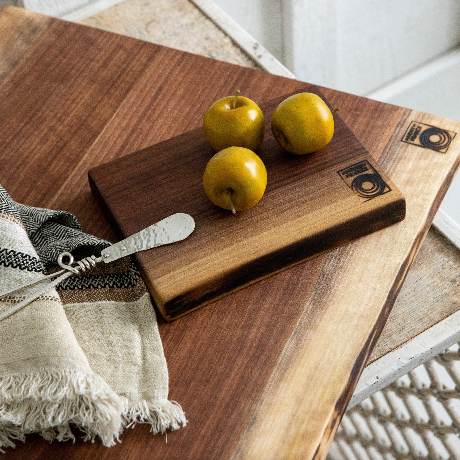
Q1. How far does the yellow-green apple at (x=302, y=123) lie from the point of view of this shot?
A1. Close to 56.1 cm.

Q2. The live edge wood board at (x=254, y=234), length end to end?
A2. I'd put the live edge wood board at (x=254, y=234) at 22.2 cm.

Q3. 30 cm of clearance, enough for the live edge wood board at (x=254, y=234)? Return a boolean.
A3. True

